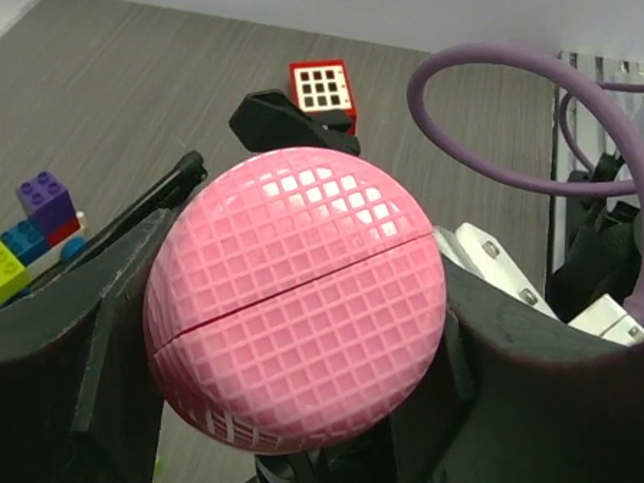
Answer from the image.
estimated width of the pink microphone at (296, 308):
4.5 cm
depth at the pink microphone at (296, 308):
8.6 cm
